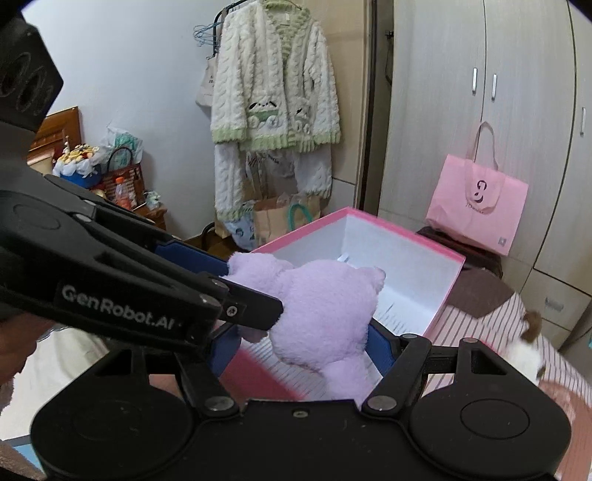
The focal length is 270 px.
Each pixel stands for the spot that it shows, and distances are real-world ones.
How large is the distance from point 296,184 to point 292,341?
1.402 meters

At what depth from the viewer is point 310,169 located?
124.9 centimetres

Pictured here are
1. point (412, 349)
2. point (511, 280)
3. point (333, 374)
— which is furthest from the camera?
point (511, 280)

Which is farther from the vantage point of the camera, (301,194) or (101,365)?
(301,194)

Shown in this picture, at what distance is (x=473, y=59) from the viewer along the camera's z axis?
1.946 ft

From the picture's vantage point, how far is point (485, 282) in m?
0.482

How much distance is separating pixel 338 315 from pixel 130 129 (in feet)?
4.792

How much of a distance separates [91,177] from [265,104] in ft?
2.617

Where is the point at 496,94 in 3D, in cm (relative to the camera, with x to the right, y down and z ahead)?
(65.3, -55.6, 60.9)

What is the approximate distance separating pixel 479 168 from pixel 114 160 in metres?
1.486

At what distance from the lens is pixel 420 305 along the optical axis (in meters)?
0.390

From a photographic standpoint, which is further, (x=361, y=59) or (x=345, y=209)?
(x=361, y=59)

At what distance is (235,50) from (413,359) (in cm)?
104.0

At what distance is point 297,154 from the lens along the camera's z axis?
121.2cm

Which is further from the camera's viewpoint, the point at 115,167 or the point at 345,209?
the point at 115,167

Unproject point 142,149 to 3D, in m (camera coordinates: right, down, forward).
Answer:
(-0.772, -0.553, 1.115)

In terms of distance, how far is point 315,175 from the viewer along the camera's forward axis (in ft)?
4.165

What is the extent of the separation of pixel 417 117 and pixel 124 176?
1233 mm

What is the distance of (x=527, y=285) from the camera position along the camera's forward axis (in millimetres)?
805

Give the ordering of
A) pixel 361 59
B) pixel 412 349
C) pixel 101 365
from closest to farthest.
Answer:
pixel 101 365 → pixel 412 349 → pixel 361 59

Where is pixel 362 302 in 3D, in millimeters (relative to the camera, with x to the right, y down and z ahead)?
(31, 20, 133)

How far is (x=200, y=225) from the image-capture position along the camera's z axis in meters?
1.646

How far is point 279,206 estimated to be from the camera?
4.268ft
